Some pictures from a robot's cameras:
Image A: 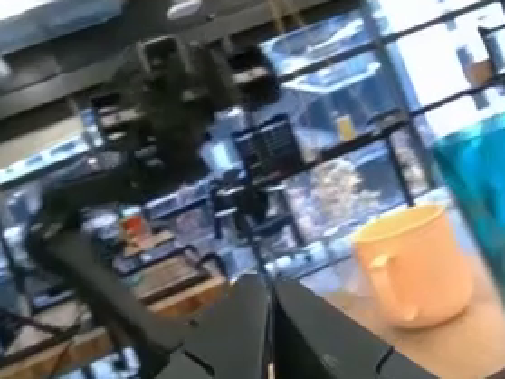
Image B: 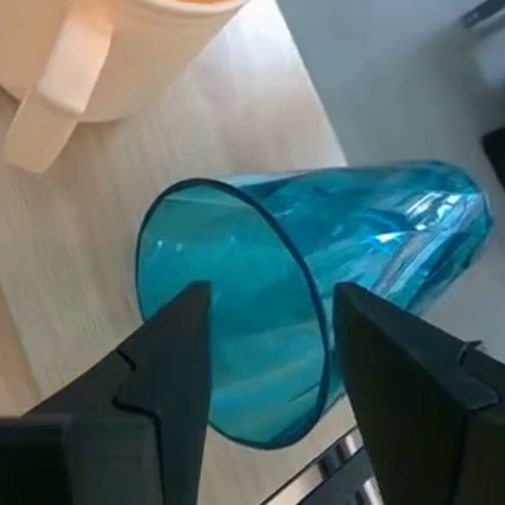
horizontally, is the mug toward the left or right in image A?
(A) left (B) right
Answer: (B)
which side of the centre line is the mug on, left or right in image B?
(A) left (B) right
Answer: (A)
